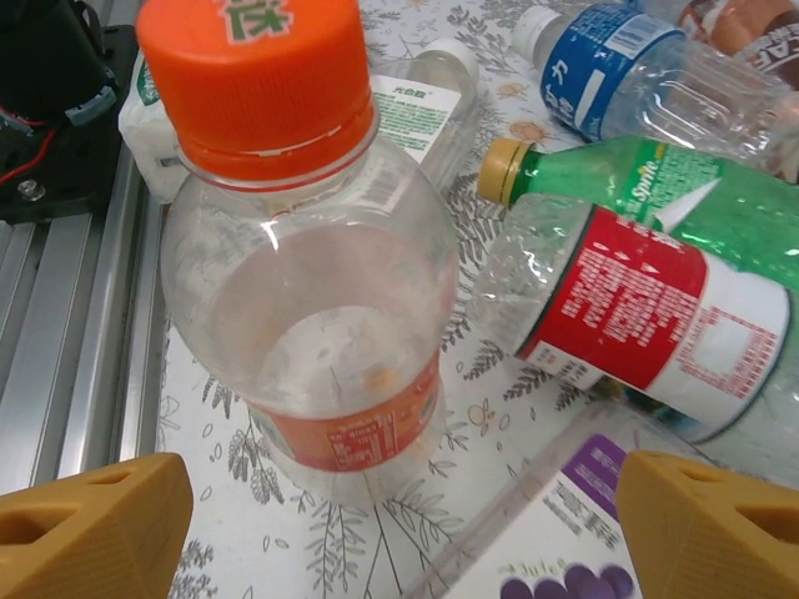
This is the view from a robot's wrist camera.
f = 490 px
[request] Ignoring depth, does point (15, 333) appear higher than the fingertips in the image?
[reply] yes
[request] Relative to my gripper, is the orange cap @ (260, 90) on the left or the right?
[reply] left
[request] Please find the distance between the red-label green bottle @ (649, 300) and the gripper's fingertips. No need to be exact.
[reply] 10 cm
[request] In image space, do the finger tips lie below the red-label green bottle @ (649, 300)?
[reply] yes
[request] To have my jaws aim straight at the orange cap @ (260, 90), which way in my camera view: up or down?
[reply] up
